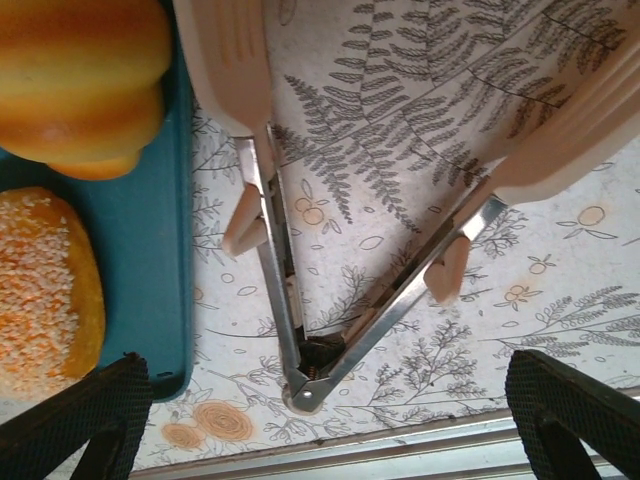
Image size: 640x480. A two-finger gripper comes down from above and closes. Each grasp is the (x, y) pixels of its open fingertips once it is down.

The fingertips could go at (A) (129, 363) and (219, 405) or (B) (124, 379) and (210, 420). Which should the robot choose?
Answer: A

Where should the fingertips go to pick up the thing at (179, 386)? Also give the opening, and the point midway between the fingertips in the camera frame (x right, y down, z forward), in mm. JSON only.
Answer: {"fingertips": [[151, 340], [232, 379]], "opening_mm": 49, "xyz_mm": [-70, 64, 212]}

